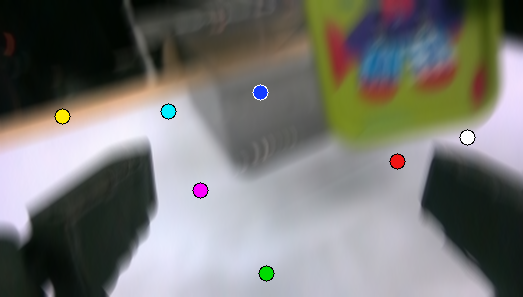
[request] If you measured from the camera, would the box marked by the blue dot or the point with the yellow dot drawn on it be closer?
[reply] The box marked by the blue dot
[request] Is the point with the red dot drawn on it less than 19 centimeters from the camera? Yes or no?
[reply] No
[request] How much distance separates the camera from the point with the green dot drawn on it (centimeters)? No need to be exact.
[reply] 19 centimeters
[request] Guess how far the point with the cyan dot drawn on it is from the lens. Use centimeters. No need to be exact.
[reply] 35 centimeters
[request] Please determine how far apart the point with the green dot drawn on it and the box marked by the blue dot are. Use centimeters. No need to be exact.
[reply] 13 centimeters
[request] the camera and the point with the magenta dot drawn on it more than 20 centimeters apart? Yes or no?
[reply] Yes
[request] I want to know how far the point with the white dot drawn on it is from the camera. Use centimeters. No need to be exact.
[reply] 28 centimeters
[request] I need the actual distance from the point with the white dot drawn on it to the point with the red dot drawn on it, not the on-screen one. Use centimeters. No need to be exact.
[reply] 9 centimeters
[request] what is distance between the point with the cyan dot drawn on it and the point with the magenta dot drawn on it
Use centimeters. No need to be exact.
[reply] 15 centimeters
